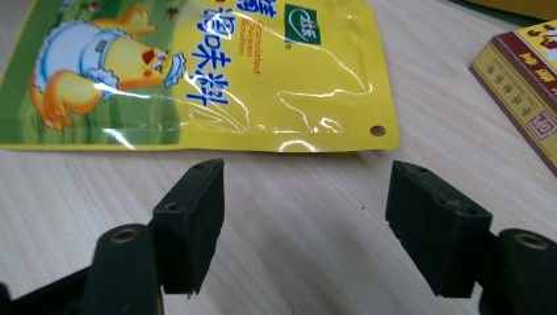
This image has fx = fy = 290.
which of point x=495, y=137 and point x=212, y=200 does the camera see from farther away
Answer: Point x=495, y=137
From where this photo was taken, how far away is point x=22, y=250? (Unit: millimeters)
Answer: Around 126 millimeters
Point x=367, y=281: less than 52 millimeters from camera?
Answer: No
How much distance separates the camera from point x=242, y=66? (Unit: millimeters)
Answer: Around 144 millimeters
